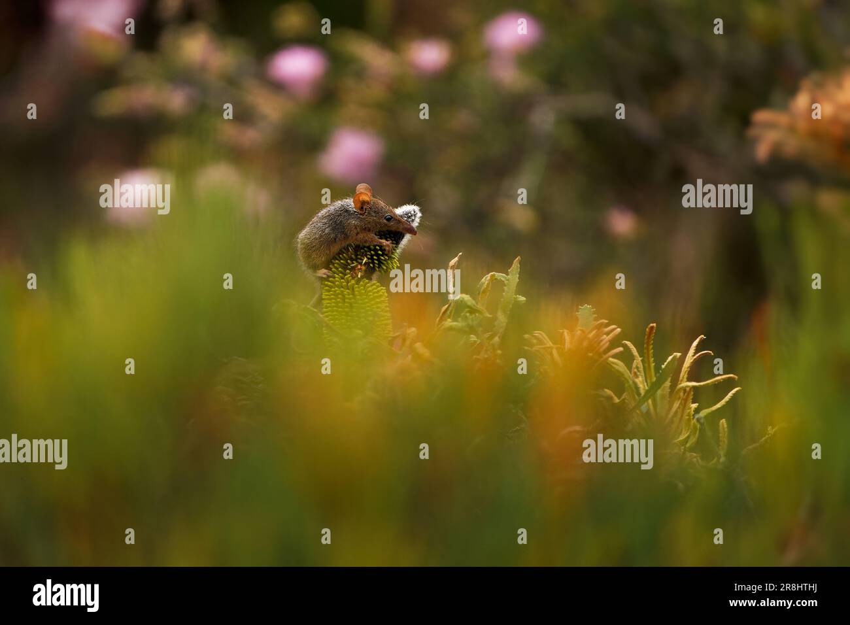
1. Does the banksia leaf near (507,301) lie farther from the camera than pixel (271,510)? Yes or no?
Yes.
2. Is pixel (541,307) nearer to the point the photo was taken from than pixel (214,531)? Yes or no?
No.
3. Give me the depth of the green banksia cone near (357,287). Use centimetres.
Around 85.4 centimetres.
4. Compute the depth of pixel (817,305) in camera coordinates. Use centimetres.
Around 91.0 centimetres.
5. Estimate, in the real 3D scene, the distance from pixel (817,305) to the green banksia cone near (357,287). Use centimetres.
Around 26.4 centimetres.
